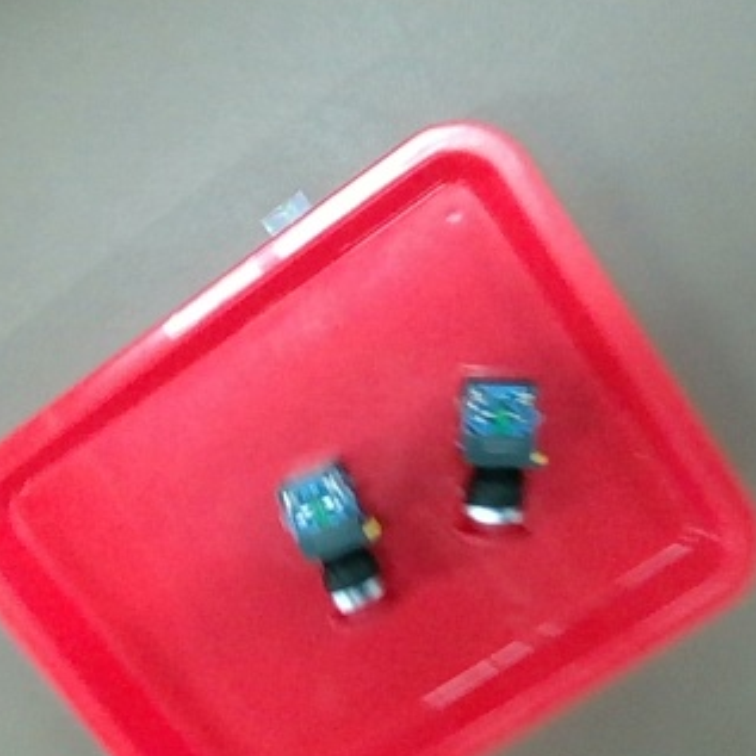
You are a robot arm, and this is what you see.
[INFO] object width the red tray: 0.32 m
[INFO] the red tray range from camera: 0.47 m
